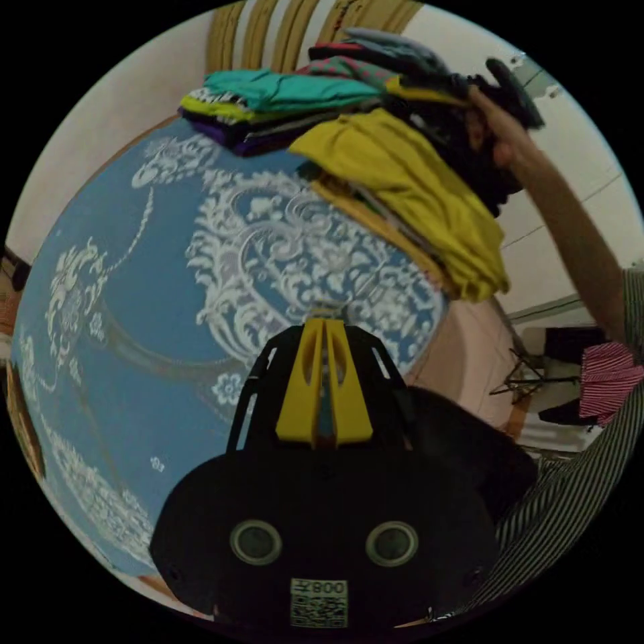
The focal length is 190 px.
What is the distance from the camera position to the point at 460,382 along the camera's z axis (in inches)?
52.69

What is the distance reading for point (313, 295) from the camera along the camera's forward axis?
1.119 feet

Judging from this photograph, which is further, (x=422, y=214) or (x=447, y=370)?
(x=447, y=370)

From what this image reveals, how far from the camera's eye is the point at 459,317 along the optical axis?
144.0 centimetres

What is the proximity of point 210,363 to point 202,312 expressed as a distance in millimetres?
93

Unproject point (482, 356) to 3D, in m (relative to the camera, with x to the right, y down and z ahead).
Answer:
(1.527, 0.275, 1.449)

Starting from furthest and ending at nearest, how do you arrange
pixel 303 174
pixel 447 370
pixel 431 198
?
pixel 447 370, pixel 303 174, pixel 431 198

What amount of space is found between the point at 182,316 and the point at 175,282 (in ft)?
0.242

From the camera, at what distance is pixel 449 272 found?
1.175 feet

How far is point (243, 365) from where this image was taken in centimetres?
29.7

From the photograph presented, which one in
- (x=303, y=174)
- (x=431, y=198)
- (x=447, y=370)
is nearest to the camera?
(x=431, y=198)

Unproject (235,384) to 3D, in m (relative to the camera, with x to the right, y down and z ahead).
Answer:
(-0.151, 0.095, 0.289)

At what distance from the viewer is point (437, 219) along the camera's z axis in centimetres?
29.9

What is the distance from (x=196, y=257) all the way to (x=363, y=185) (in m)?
0.367

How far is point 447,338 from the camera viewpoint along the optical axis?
4.495ft

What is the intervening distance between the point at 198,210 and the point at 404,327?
20.60 inches

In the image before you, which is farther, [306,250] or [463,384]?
[463,384]

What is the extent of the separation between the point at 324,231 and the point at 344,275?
10.9 centimetres

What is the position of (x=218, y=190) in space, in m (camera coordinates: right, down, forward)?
(-0.257, -0.330, 0.336)

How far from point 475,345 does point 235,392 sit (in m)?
1.949

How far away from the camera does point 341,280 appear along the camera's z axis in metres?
0.357

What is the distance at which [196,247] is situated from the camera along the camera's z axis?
312 mm

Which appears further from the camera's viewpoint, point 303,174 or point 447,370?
point 447,370
